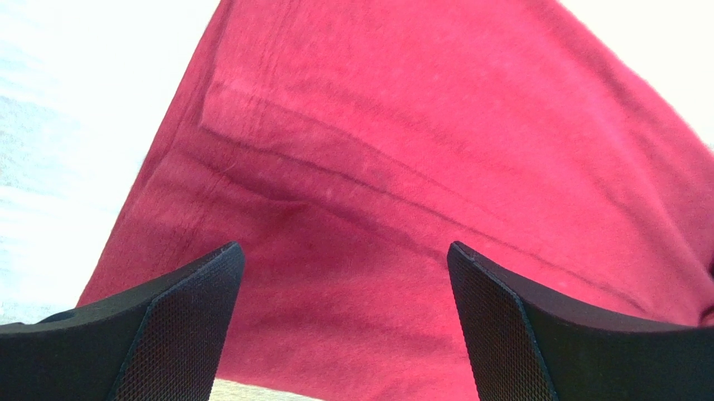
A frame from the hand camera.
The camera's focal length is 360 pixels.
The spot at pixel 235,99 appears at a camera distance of 0.158 m.
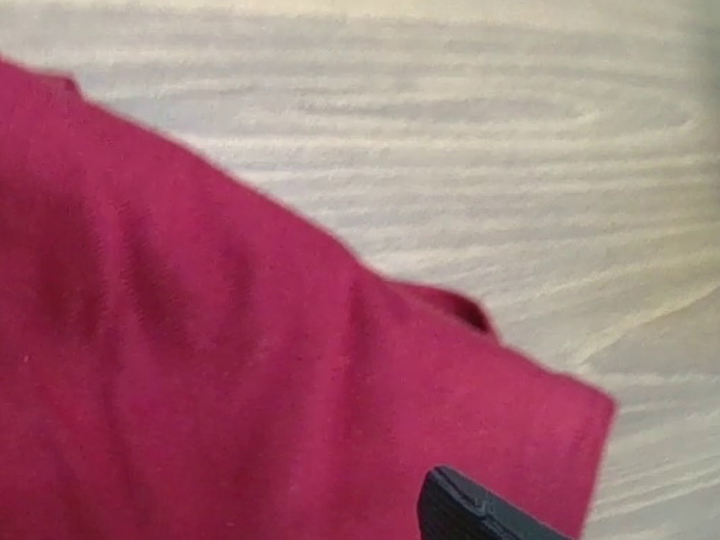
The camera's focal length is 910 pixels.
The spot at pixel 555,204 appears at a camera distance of 0.362 m.
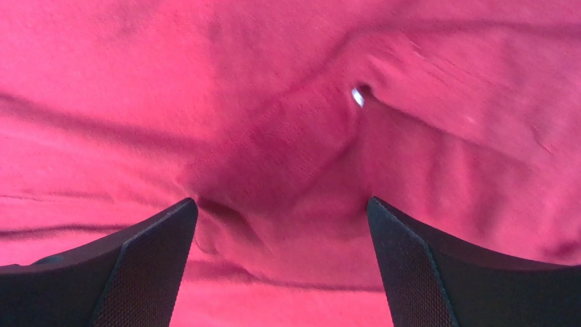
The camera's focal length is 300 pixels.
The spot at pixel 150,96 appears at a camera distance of 0.155 m.
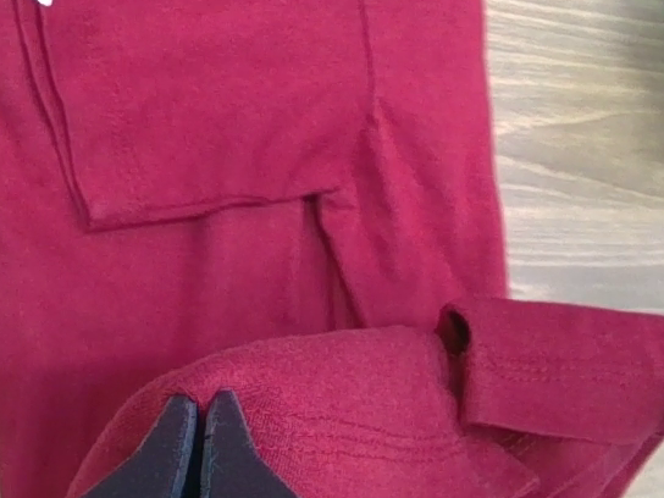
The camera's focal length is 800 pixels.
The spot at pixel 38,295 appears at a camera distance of 0.266 m.
